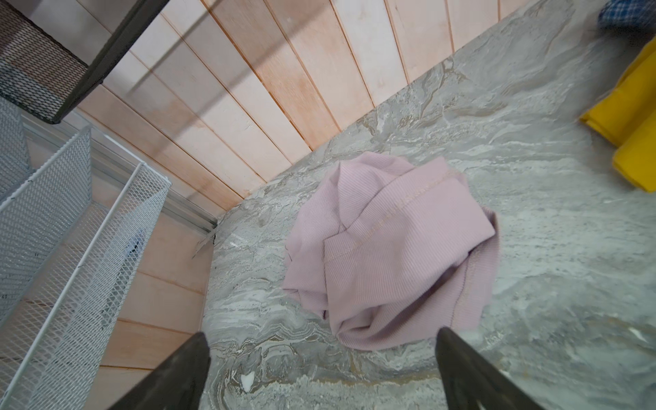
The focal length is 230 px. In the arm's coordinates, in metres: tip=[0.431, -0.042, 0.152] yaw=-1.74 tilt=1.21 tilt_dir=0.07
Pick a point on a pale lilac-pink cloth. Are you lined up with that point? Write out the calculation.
Pale lilac-pink cloth: at (393, 241)
Where the gripper would land, going straight down: (411, 374)
Offset right in the picture: about 0.026 m (as if seen from straight overhead; perspective puts the point's pixel left of the landing spot)
Offset up in the picture: about 0.068 m
Picture right, in the arm's axes = (cos(yaw), sin(yaw)) = (cos(-1.74), sin(-1.74)) = (-0.168, -0.986)
Picture up, in the arm's axes = (-sin(yaw), cos(yaw)) = (0.986, -0.168)
Move = offset right * picture right + offset up * picture up = 0.026 * (-0.168, -0.986) + 0.068 * (0.986, -0.168) = (0.063, -0.037) m
Target = tip + move = (0.431, -0.042) + (0.063, -0.037) = (0.494, -0.079) m
Distance to move = sqrt(0.063^2 + (-0.037)^2) = 0.073 m
Lined up (within 0.02 m)? 0.073 >= 0.02, so no
